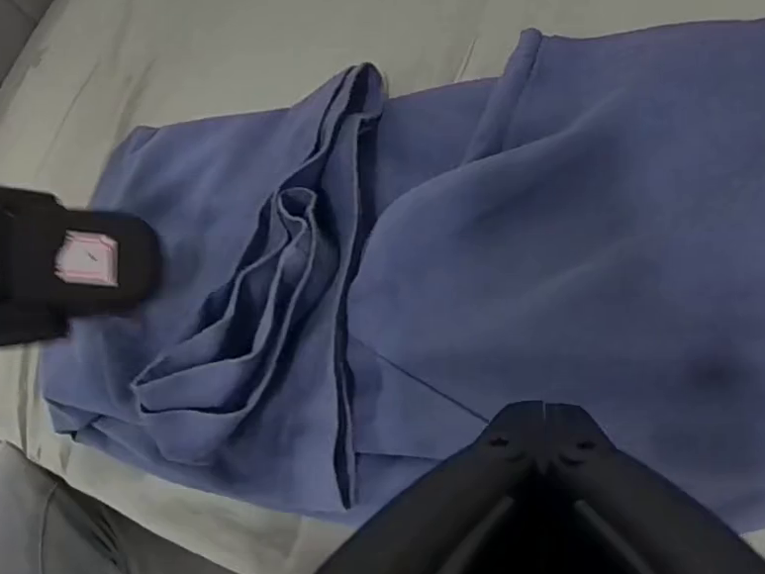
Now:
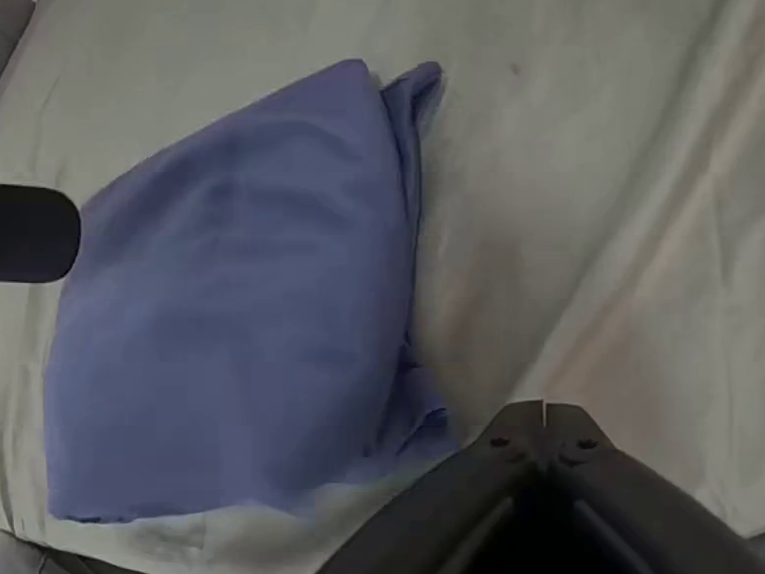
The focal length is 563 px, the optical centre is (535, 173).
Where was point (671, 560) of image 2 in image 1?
on the gripper
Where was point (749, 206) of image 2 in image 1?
out of view
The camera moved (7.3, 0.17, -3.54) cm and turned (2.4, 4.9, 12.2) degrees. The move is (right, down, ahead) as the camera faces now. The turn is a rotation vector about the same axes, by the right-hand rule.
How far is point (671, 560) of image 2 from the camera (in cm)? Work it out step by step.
Same point in image 1: it moves with the camera, so can't triangulate
Estimated depth ≈ 5.6 cm
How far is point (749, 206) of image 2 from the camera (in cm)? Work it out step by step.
Same point in image 1: out of view, so can't triangulate
Estimated depth ≈ 17.7 cm
